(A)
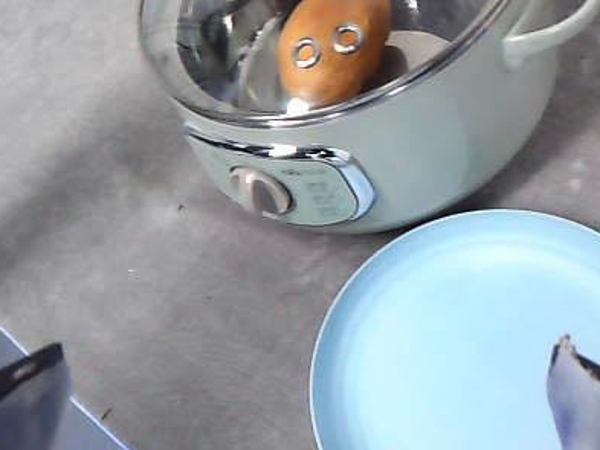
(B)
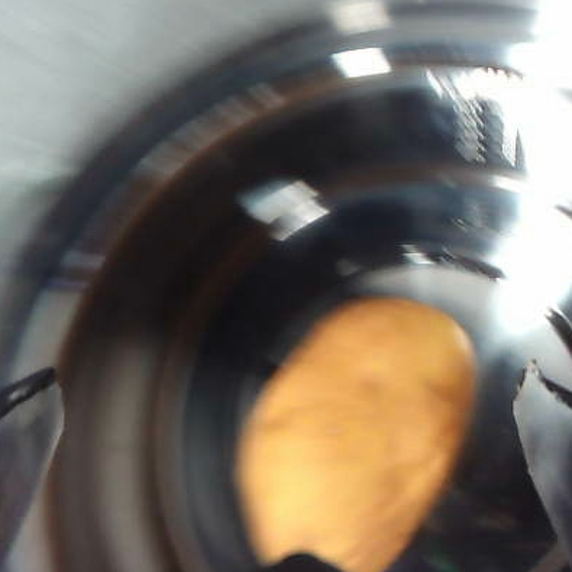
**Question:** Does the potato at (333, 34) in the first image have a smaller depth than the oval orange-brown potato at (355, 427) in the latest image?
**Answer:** No

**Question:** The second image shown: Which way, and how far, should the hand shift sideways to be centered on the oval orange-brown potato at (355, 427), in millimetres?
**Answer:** 18 mm to the right

